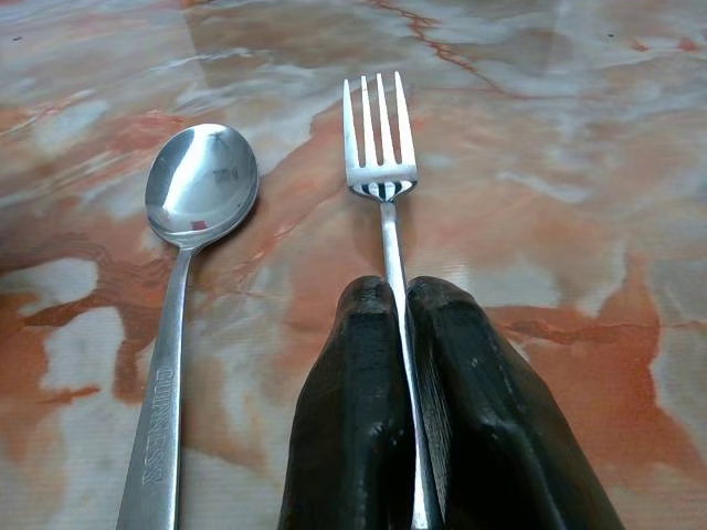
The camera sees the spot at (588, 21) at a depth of 283 millimeters.
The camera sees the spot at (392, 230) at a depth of 137 millimeters.
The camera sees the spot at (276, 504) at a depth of 90 millimeters.
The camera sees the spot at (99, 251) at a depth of 158 millimeters.
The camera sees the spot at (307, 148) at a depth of 195 millimeters.
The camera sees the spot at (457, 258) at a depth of 136 millimeters.
